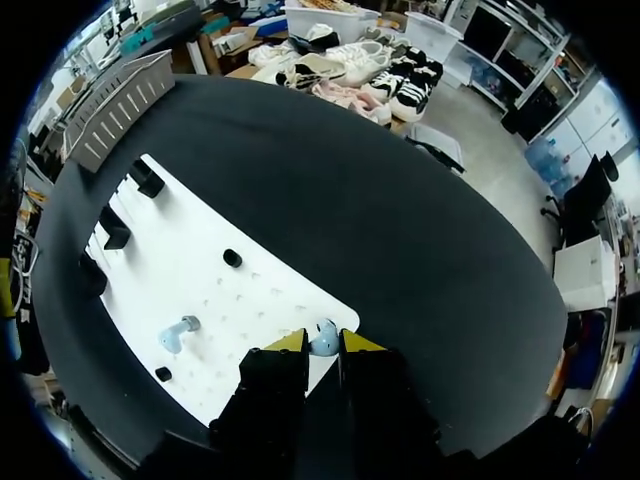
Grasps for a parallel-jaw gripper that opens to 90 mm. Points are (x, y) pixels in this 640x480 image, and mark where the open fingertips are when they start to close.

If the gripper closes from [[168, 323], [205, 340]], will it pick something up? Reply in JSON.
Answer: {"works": true}

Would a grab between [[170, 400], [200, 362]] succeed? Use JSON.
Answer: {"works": false, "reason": "slips"}

